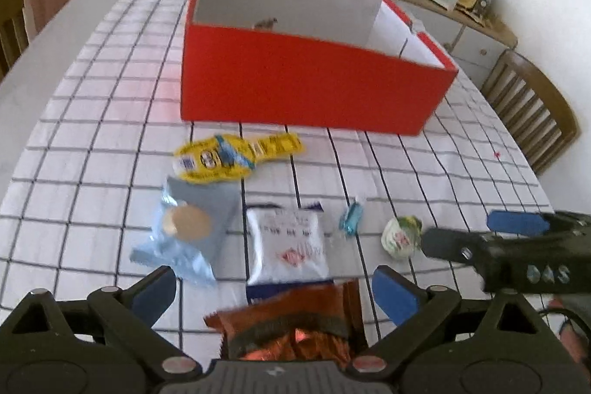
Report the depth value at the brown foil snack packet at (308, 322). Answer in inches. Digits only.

6.5

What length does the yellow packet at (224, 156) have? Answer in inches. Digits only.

4.6

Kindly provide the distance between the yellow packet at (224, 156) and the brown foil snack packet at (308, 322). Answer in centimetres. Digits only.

15.9

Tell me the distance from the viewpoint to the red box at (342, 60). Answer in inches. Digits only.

10.1

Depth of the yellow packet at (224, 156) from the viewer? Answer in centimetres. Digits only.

27.2

